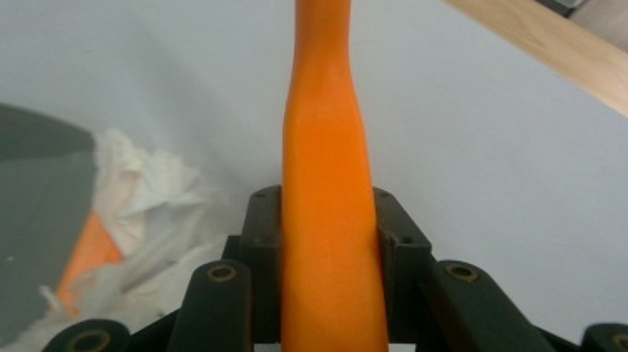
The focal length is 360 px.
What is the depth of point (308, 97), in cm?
10.9
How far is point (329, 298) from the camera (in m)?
0.076
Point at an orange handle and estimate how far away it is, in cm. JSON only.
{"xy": [334, 331], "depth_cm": 7.3}
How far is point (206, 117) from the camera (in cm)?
18.9
